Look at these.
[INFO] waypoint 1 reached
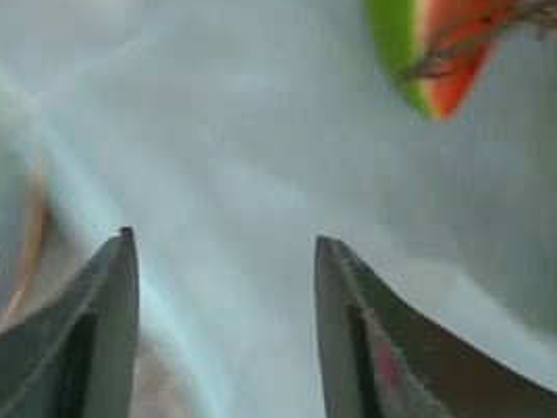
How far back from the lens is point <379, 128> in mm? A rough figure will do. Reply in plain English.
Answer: It's roughly 335mm from the lens.
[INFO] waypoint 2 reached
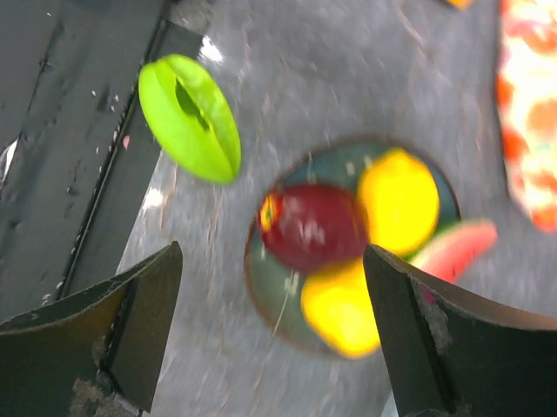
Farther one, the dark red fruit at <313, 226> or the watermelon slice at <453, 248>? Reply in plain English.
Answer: I'd go with the watermelon slice.
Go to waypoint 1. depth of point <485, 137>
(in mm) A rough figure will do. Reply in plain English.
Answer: About 342mm.
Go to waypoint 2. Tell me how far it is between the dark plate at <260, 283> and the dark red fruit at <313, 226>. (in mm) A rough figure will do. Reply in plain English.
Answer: roughly 96mm
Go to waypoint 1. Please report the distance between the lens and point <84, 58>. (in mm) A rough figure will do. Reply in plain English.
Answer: Point <84, 58> sits about 312mm away.
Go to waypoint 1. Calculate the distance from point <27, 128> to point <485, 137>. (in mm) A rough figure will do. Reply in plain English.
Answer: Close to 185mm.
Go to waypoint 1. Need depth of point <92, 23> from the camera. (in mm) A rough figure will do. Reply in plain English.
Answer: Around 311mm.
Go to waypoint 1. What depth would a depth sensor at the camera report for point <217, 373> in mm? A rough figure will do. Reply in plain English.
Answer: Looks like 340mm.
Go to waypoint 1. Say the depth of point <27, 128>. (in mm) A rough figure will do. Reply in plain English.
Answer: 301mm or so.
